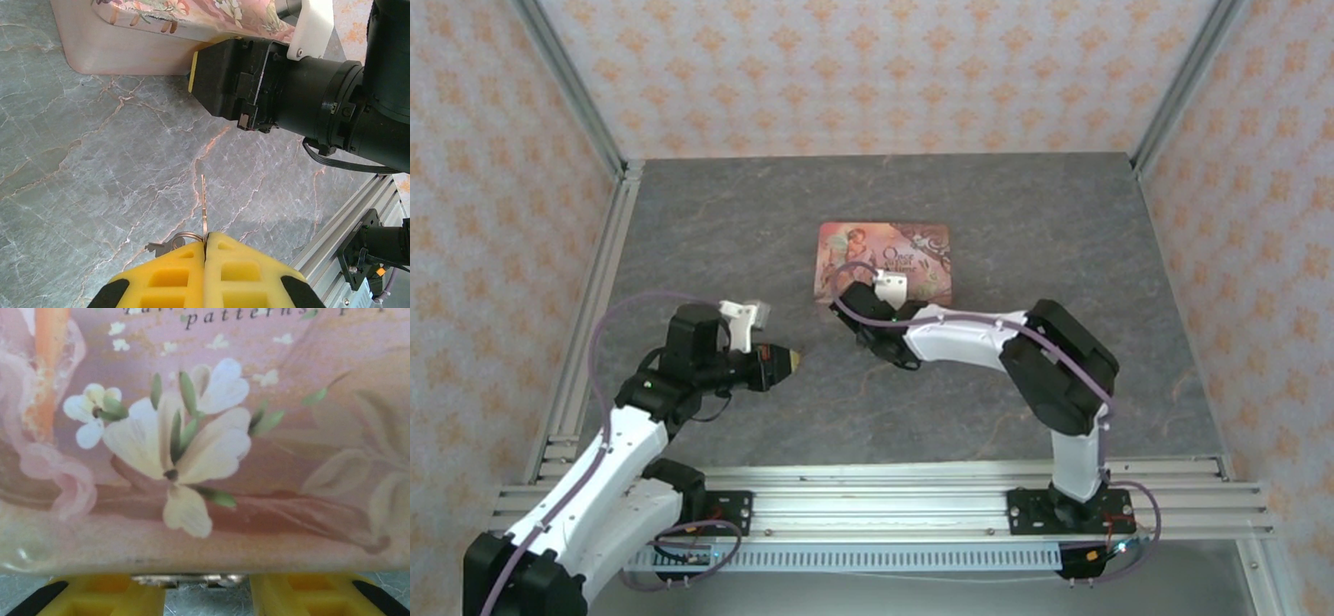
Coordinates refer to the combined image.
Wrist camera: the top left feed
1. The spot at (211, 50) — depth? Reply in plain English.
Estimated at 0.197m.
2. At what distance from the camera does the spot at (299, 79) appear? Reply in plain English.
Looks like 0.171m.
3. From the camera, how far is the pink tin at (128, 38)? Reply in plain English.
Its depth is about 0.175m.
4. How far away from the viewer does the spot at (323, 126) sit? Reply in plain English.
Roughly 0.163m.
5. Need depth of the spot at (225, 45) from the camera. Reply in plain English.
I'd say 0.185m.
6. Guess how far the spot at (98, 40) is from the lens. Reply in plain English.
Maybe 0.170m.
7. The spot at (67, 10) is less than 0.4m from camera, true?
yes
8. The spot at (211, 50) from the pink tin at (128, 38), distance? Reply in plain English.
They're about 0.063m apart.
